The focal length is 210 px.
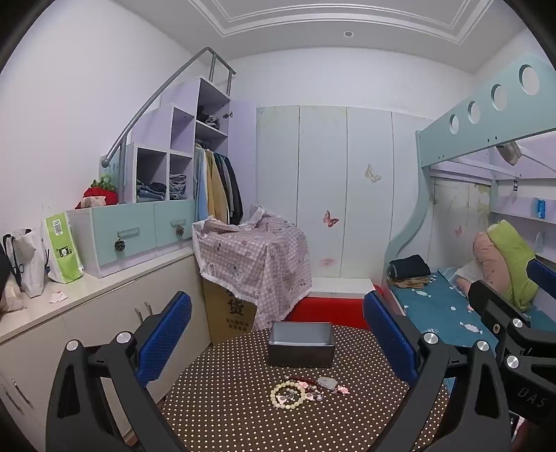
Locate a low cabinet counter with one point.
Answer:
[87, 296]

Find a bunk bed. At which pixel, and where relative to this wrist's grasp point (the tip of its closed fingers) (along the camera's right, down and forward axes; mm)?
(452,313), offset (1070, 462, 803)

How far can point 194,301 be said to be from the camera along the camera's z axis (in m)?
1.18

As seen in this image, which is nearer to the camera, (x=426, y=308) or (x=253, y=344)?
(x=253, y=344)

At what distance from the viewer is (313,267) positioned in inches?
72.41

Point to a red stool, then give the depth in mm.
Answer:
[327,309], 1489 mm

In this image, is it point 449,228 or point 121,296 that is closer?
point 121,296

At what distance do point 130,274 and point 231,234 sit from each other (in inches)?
27.51

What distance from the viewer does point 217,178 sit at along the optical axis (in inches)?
56.63

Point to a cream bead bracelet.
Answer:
(287, 394)

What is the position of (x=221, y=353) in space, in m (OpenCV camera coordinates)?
(-0.140, 0.297, 0.457)

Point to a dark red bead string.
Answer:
(299,378)

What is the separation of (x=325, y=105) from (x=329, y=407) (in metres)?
1.97

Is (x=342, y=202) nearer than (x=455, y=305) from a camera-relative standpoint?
No

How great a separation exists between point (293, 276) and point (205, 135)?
129.4 cm

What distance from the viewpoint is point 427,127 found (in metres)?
1.19

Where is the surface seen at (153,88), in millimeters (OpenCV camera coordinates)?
(-946, -1085, 1145)

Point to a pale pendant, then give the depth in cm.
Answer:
(327,382), 35.3 cm

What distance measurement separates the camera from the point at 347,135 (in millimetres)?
1596

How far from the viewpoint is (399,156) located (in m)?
1.51

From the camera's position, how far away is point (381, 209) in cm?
162.9

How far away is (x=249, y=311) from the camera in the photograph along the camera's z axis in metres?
1.19

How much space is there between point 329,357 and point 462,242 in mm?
1906
